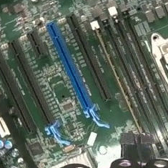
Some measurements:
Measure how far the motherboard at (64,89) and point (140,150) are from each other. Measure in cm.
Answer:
16.2 centimeters
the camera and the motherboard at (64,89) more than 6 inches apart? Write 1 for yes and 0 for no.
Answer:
1
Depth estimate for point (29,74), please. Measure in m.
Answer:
0.281 meters
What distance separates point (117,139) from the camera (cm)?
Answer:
29.0 centimeters
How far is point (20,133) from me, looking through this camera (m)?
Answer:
0.300 meters
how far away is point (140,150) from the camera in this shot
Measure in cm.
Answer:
13.6 centimeters
